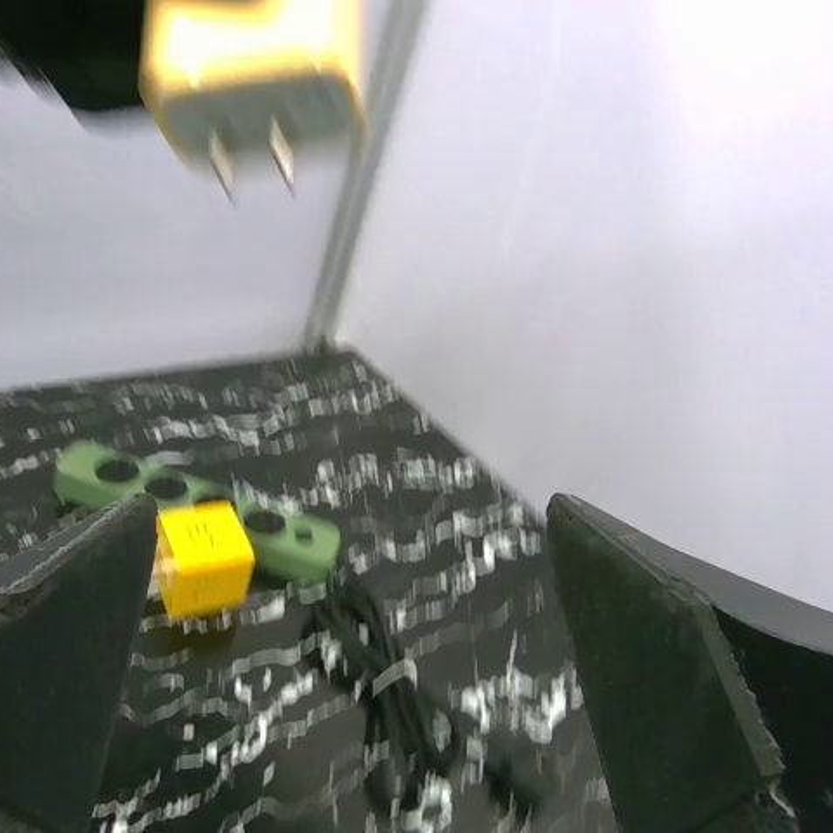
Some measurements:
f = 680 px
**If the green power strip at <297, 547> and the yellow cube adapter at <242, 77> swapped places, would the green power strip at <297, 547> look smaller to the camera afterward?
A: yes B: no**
B: no

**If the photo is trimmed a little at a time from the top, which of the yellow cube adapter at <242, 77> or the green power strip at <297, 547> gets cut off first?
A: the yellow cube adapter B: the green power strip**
A: the yellow cube adapter

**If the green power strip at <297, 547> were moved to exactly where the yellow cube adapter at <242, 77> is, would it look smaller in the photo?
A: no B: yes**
A: no

